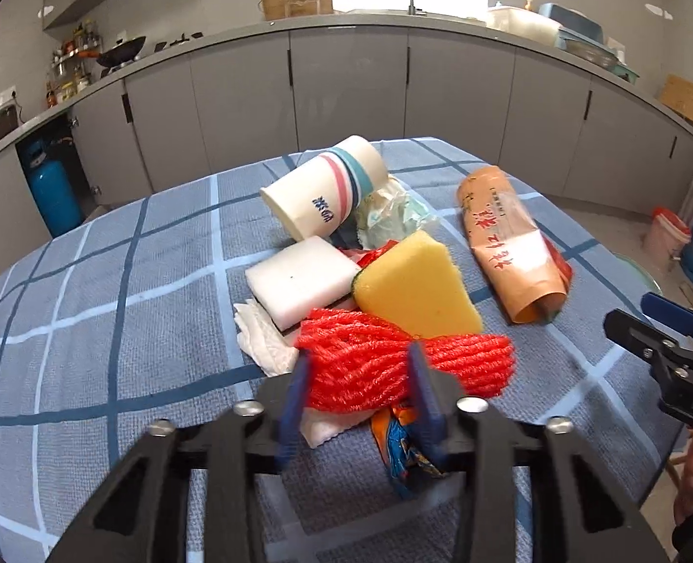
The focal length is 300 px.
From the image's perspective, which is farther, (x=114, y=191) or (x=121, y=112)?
(x=114, y=191)

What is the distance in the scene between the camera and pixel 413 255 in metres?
0.14

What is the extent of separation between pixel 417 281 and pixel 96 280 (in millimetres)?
316

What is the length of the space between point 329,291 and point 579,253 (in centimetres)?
26.4

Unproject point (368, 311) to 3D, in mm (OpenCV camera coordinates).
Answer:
(11, 15, 144)

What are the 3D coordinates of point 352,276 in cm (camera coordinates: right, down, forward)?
(0.4, -0.3, 16.8)

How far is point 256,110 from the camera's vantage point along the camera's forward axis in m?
1.03

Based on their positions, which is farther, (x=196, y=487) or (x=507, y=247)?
(x=507, y=247)

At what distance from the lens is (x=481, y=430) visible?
64mm

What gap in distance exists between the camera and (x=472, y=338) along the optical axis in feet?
0.45

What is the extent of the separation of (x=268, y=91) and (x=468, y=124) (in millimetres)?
803

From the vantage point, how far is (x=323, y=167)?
207 mm

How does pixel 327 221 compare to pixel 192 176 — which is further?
pixel 192 176

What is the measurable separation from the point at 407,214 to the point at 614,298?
0.709ft

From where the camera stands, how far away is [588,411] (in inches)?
5.23

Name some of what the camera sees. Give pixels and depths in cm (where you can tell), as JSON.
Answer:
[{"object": "yellow sponge", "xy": [419, 282], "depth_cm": 14.1}, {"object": "red mesh net", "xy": [384, 365]}, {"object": "crumpled plastic bag", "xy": [394, 214], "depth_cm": 21.8}, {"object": "blue checked tablecloth", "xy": [117, 297], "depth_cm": 22.2}, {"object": "white foam block", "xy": [302, 272], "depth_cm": 17.3}, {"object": "pink bin", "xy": [664, 234]}]

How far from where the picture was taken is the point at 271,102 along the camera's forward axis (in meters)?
1.00

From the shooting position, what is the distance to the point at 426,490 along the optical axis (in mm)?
119
